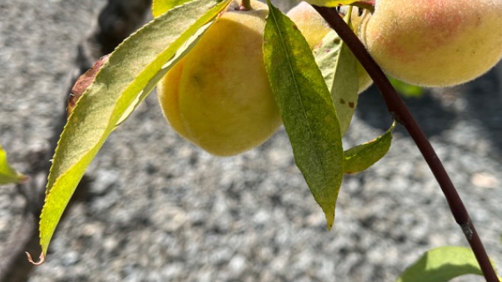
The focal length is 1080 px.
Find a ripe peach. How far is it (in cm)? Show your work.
Pixel: (223, 86)
Edges: (209, 151), (239, 1)
Size in the image = √((239 − 209)² + (151 − 1)²) = 153 px
Actual size ≈ 6.7 cm
Depth = focal length × actual size / size in the image = 1080 × 6.7 / 153 = 47.3 cm
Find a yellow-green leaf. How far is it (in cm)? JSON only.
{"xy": [117, 99], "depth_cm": 41.1}
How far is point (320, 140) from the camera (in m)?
0.445
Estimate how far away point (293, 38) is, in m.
0.448
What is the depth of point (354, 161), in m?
0.502
